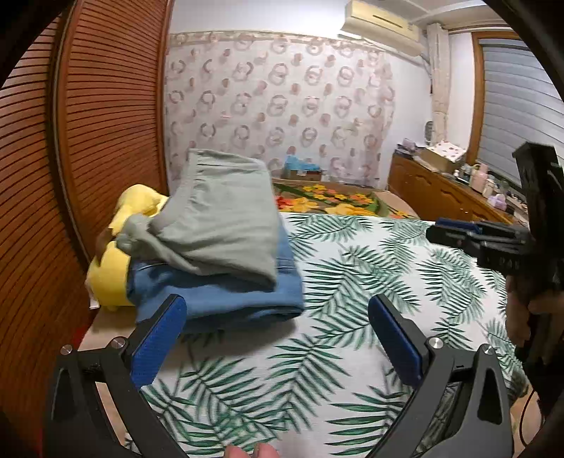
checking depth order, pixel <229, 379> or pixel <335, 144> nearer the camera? pixel <229, 379>
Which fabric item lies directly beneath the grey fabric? The blue fabric lies directly beneath the grey fabric.
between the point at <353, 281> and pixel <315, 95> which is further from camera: pixel <315, 95>
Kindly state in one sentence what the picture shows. The picture shows a gripper's view of a room with a pile of folded fabric on a white cloth printed with green leaves.
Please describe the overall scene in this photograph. The photograph shows a furnished room in which folded grey and blue fabric items rest on a surface covered with a leaf-patterned cloth. A patterned curtain hangs at the back, an air conditioner is mounted high on the wall, and a wooden counter holding various items stands to the right. Parts of a black gripper are visible in the foreground.
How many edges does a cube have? Twelve edges
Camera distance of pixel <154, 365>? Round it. 7 cm
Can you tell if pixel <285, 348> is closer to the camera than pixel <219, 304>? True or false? false
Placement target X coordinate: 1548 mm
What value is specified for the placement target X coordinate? 1548 mm
